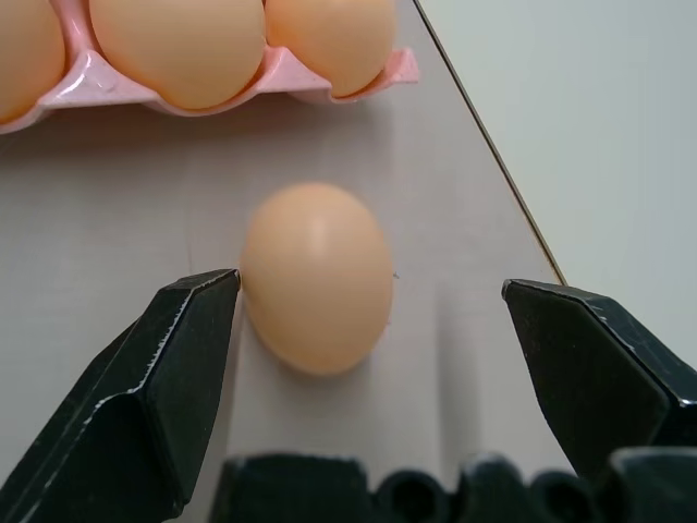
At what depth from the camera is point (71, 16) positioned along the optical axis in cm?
9.3

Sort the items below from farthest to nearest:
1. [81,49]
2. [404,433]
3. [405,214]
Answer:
[405,214] > [404,433] > [81,49]

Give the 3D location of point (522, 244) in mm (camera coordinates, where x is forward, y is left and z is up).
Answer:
(164, -68, 6)

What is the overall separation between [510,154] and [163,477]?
170 mm

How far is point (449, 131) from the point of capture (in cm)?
16.8

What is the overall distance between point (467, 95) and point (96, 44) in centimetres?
14.0

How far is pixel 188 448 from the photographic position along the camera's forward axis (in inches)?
2.64

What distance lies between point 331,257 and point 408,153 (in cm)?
7.7

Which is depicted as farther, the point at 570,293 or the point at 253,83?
the point at 253,83

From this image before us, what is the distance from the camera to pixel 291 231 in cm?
9.5

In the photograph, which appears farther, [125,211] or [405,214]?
[405,214]

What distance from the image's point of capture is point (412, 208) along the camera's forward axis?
5.73 inches

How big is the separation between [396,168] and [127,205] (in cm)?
8.5

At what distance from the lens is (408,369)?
0.12 meters

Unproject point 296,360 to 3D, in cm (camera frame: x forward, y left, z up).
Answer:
(9.8, 1.1, -2.3)

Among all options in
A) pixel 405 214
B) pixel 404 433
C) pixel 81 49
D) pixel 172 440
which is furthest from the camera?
pixel 405 214

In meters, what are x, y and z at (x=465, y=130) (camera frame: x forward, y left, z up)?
(0.173, -0.049, 0.053)

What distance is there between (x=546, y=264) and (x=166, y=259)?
13.6 centimetres

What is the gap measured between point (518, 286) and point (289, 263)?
0.166 ft

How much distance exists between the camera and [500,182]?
0.560 feet

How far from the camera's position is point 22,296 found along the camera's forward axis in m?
0.10

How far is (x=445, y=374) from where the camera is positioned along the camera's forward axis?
5.06 inches

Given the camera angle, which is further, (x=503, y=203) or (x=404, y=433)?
(x=503, y=203)
